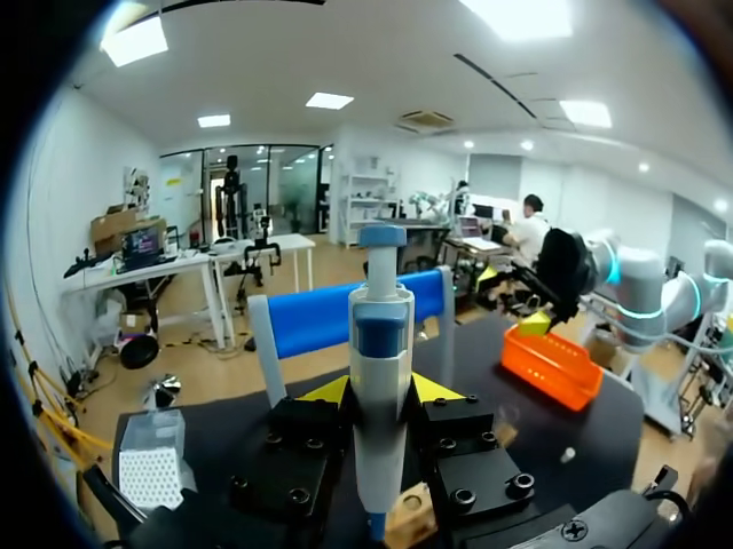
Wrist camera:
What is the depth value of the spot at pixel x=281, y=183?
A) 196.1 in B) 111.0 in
A

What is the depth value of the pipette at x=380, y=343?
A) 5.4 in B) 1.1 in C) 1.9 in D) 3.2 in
D

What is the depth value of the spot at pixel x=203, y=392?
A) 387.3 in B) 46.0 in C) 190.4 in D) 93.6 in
B

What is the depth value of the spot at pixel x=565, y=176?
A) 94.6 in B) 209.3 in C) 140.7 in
C

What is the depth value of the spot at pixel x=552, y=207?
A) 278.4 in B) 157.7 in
B

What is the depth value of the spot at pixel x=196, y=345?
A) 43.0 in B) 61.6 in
B

